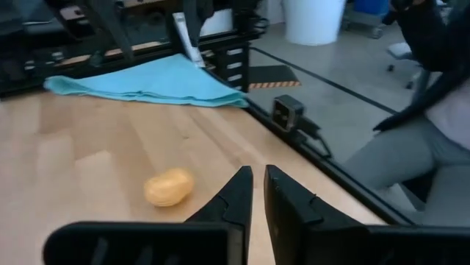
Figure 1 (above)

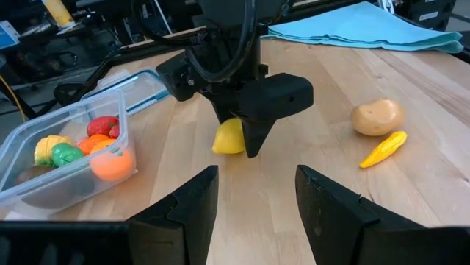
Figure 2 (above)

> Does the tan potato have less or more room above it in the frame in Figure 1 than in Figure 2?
More.
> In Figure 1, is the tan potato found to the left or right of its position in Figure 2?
Left.
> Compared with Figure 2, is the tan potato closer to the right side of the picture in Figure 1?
No.
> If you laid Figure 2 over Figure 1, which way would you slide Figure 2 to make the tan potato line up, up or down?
Down.
